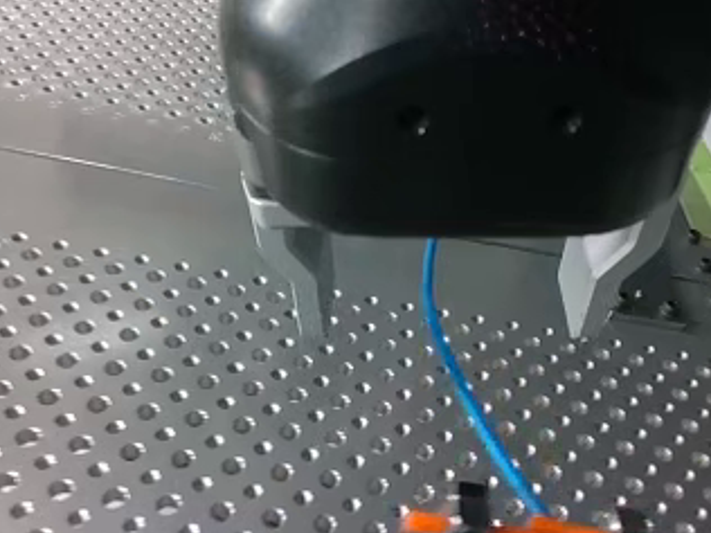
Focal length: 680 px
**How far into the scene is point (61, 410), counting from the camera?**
Point (61, 410) is at a depth of 28.9 cm.

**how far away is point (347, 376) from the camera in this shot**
Measured from the camera, point (347, 376) is 32.5 cm away.

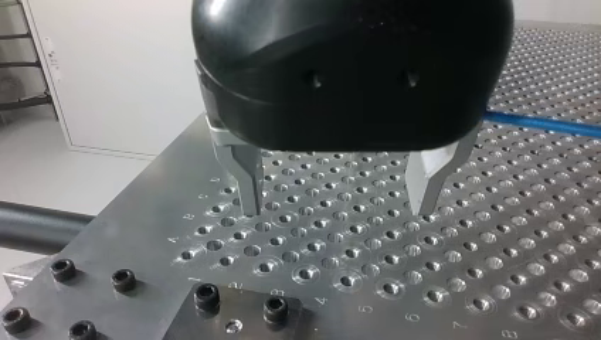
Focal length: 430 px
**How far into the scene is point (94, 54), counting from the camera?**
Point (94, 54) is at a depth of 140.5 cm.

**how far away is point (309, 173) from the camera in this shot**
Measured from the camera, point (309, 173) is 28.5 cm away.

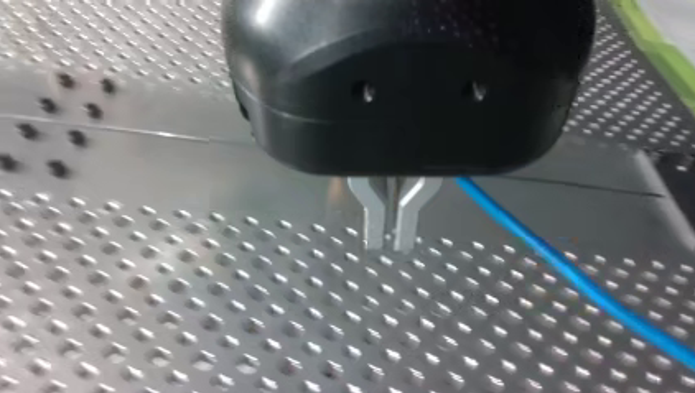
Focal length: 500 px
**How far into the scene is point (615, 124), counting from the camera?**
Point (615, 124) is at a depth of 43.7 cm.

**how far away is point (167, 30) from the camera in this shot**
Measured from the camera, point (167, 30) is 44.2 cm away.

